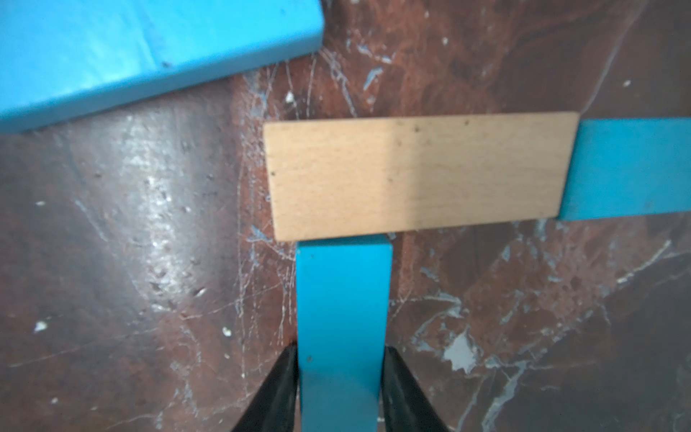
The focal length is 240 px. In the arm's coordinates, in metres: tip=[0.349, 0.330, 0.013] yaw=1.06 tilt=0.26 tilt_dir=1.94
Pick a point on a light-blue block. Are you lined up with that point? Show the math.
Light-blue block: at (344, 267)
Spot straight below the gripper: (340, 354)
Gap right in the image ≈ -0.001 m
Gap up in the image ≈ 0.041 m
Image right, in the arm's axes = (cos(yaw), sin(yaw)) = (cos(1.06), sin(1.06)) = (0.489, 0.872)
Image up, in the arm's axes = (-sin(yaw), cos(yaw)) = (-0.872, 0.489)
Move = gap right × image right + gap up × image up = -0.001 × (0.489, 0.872) + 0.041 × (-0.872, 0.489) = (-0.036, 0.019) m
Goal = tip + move = (0.349, 0.330) + (-0.036, 0.019) = (0.313, 0.349) m
Length of the move = √((-0.036)² + 0.019²) = 0.041 m
Lined up (within 0.02 m)? 0.041 ≥ 0.02, so no
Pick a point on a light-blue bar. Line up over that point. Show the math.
Light-blue bar: at (615, 170)
Spot straight below the gripper: (340, 354)
Gap right in the image ≈ 0.084 m
Gap up in the image ≈ 0.067 m
Image right, in the arm's axes = (cos(yaw), sin(yaw)) = (cos(1.06), sin(1.06)) = (0.489, 0.872)
Image up, in the arm's axes = (-sin(yaw), cos(yaw)) = (-0.872, 0.489)
Move = gap right × image right + gap up × image up = 0.084 × (0.489, 0.872) + 0.067 × (-0.872, 0.489) = (-0.017, 0.106) m
Goal = tip + move = (0.349, 0.330) + (-0.017, 0.106) = (0.332, 0.436) m
Length of the move = √((-0.017)² + 0.106²) = 0.107 m
Lined up before moving (within 0.02 m)? 0.107 ≥ 0.02, so no
